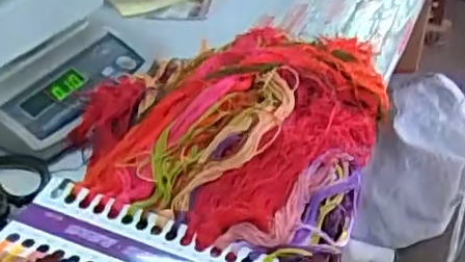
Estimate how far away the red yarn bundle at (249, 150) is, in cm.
67.1
